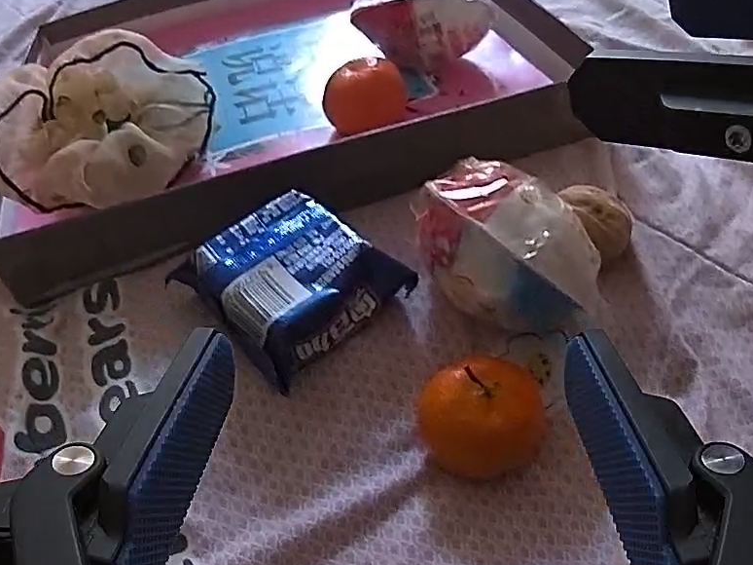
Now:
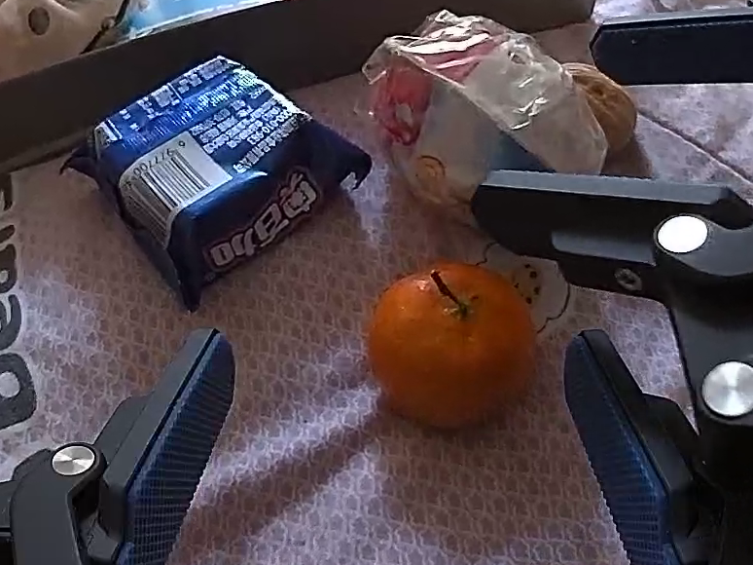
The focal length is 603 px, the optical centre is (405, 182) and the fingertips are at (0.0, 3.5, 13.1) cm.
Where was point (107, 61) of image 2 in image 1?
[199, 193]
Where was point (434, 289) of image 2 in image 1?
[466, 378]
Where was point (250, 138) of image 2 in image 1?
[324, 262]
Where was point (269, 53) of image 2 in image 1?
[329, 179]
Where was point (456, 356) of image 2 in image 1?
[482, 426]
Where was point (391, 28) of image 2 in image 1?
[430, 164]
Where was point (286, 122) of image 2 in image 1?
[351, 249]
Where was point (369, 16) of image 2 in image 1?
[410, 147]
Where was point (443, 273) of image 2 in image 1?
[473, 365]
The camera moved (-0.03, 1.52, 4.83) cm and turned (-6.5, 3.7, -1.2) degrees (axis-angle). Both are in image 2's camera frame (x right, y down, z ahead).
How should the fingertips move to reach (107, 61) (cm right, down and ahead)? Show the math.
Same point in image 1: (199, 193)
Lens distortion: too large to triangulate
Depth ≈ 17.2 cm
Right of the camera ≈ -9.5 cm
Down from the camera ≈ -3.8 cm
Offset = (right, down, depth) - fingertips = (-9.5, -3.8, 17.2) - (0.0, 3.5, 13.1) = (-9.5, -7.3, 4.1) cm
Between the fingers? no
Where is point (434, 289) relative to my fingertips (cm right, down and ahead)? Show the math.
Same point in image 1: (466, 378)
Lens distortion: too large to triangulate
Depth ≈ 13.1 cm
Right of the camera = (x - centre x) * depth / focal length = (434 - 405) * 13.1 / 603 = 0.6 cm
Down from the camera = (y - centre y) * depth / focal length = (289 - 182) * 13.1 / 603 = 2.3 cm
Offset = (right, down, depth) - fingertips = (0.6, 2.3, 13.1) - (0.0, 3.5, 13.1) = (0.6, -1.2, 0.0) cm
Between the fingers? maybe
